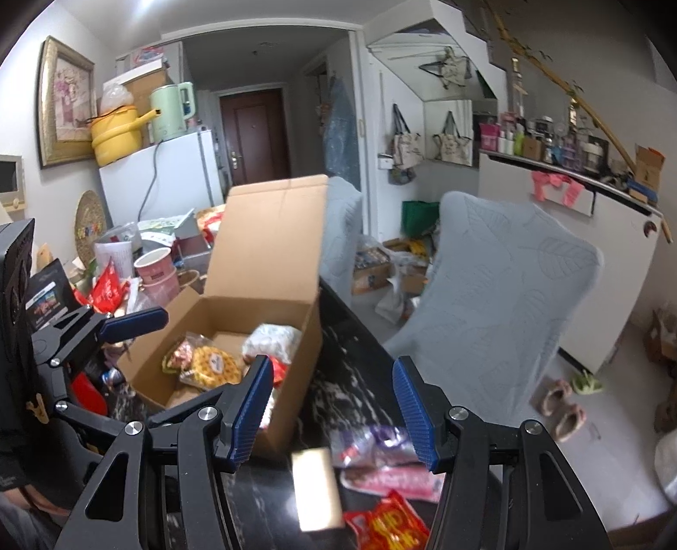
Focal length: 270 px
**Question:** What's the 3D distance the surface at (423, 117) to the surface at (184, 322)? (in centimetres) Roughly is fine.
**Answer:** Approx. 229 centimetres

**Question:** What's the 3D distance the surface at (539, 226) to the surface at (240, 96)? (in centimetres) Roughly is fine.
**Answer:** Approx. 387 centimetres

**Question:** What's the 3D distance the surface at (234, 237) to the surface at (386, 134)? (in centimetres) Roughly is fine.
**Answer:** Approx. 176 centimetres

**Question:** From the viewpoint of this shot, is the surface at (423, 117) under 100 centimetres away?
**Answer:** Nope

**Question:** Say whether the surface at (160, 301) sits closer to the lens than the surface at (240, 96) does.
**Answer:** Yep

